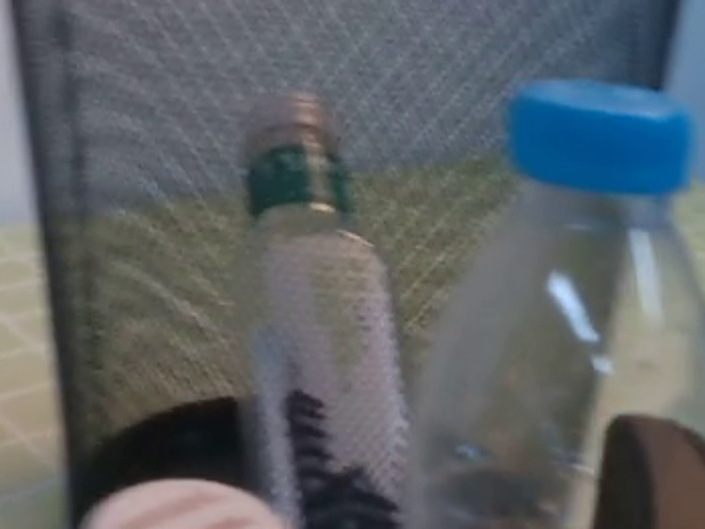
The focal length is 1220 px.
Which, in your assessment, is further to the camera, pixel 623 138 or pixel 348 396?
pixel 348 396

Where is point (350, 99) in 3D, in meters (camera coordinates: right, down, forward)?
(-0.001, -0.046, 0.338)

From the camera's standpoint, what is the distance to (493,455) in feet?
0.763

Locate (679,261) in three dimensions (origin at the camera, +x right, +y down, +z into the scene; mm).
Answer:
(60, -1, 227)

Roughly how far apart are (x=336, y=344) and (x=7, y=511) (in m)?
0.171

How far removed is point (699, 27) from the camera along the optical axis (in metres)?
1.023

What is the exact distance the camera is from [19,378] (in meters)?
0.570

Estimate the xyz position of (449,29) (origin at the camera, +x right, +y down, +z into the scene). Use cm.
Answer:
(2.6, -6.4, 33.3)

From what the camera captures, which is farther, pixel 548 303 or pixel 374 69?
pixel 374 69

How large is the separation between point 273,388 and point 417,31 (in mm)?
131

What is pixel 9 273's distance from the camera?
0.683 metres

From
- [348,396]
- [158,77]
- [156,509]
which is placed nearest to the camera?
[156,509]

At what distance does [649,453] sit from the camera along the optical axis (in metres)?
0.113

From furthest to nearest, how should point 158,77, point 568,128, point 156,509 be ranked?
point 158,77
point 568,128
point 156,509

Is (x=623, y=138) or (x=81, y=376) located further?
(x=81, y=376)

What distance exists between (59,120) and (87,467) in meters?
0.142

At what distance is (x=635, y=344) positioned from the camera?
0.737 ft

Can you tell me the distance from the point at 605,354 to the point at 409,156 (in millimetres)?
128

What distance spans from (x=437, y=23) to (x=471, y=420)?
13.7 centimetres

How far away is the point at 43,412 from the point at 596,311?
37.3 centimetres

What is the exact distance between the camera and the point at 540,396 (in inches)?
8.94

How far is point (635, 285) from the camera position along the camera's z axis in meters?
0.221

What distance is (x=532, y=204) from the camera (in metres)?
0.221
